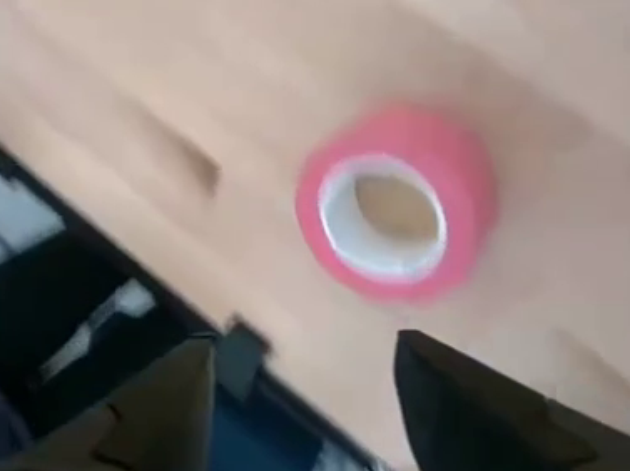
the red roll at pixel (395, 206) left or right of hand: Right.
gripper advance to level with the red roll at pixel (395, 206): 102 millimetres.
